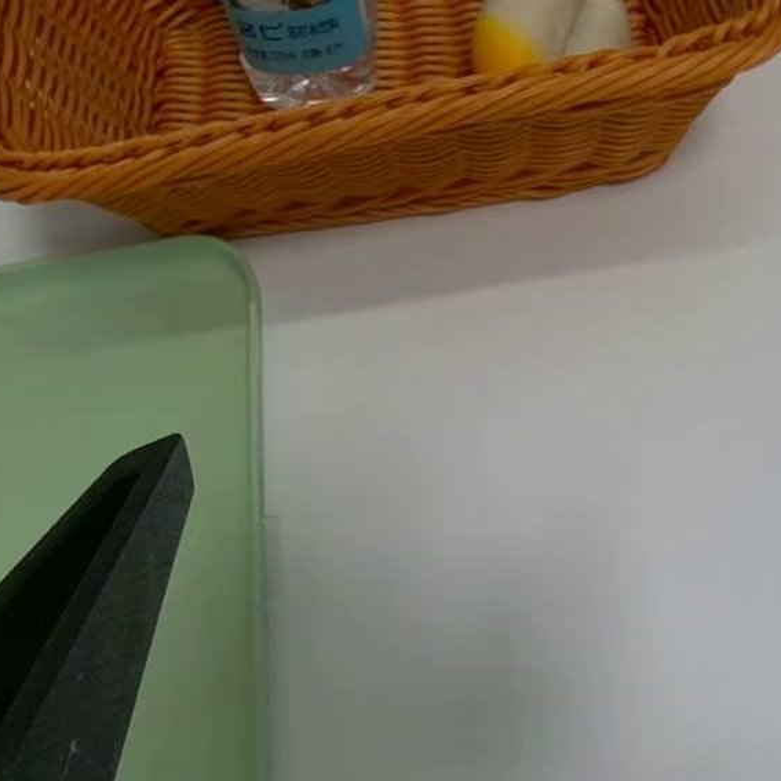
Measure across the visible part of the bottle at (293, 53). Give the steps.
True size ≈ 5.5 cm
Opposite edges: (241, 53), (373, 53)
Size in pixels = 373 − 241 = 132 px
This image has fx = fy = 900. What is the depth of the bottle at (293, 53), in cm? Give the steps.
Distance from the camera = focal length × true size ÷ size in pixels = 900 × 5.5 ÷ 132 = 37.5 cm
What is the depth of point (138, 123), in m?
0.40
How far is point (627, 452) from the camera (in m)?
0.33
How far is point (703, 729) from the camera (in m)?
0.29
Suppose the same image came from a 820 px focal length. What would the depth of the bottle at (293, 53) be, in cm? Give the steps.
Distance from the camera = focal length × true size ÷ size in pixels = 820 × 5.5 ÷ 132 = 34.2 cm
